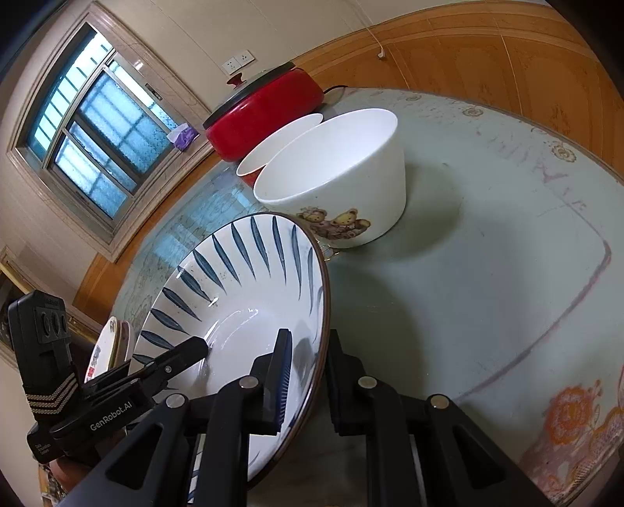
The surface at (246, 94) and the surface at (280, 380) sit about fifty-three centimetres from each other.
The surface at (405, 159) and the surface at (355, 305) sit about fifteen centimetres from each other.
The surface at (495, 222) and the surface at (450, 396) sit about ten centimetres from each other.
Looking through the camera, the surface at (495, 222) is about eleven centimetres away.
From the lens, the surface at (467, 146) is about fifteen centimetres away.
